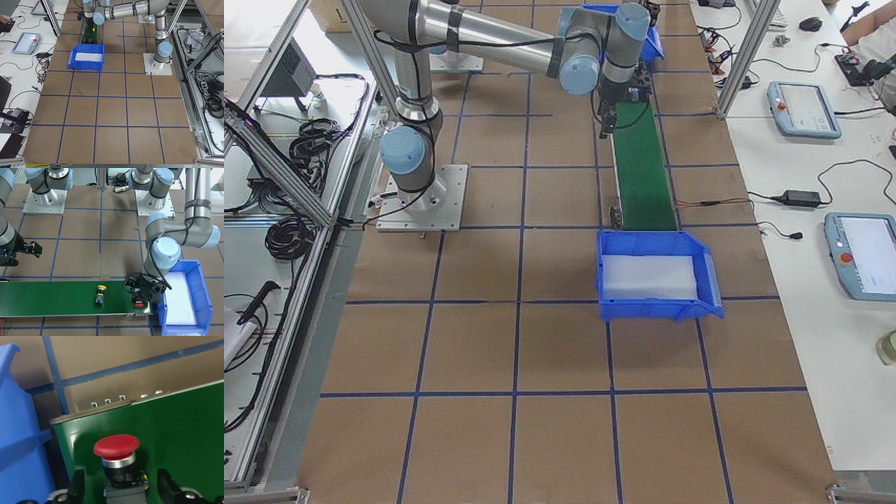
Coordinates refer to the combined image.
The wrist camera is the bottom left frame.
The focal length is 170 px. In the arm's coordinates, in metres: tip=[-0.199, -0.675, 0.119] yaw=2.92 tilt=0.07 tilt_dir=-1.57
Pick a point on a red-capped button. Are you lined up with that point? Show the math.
Red-capped button: at (116, 446)
Going straight down, the gripper lands at: (119, 477)
Error right in the image ≈ -0.003 m
Error up in the image ≈ 0.031 m
Image right, in the arm's axes = (cos(yaw), sin(yaw)) = (cos(2.92), sin(2.92)) = (-0.976, 0.220)
Image up, in the arm's axes = (-sin(yaw), cos(yaw)) = (-0.220, -0.976)
Move = error right · image right + error up · image up = -0.003 · (-0.976, 0.220) + 0.031 · (-0.220, -0.976) = (-0.004, -0.031) m
Goal = tip + move = (-0.199, -0.675) + (-0.004, -0.031) = (-0.203, -0.706) m
Distance to move = √((-0.004)² + (-0.031)²) = 0.031 m
Lined up (within 0.02 m)? 0.031 ≥ 0.02, so no
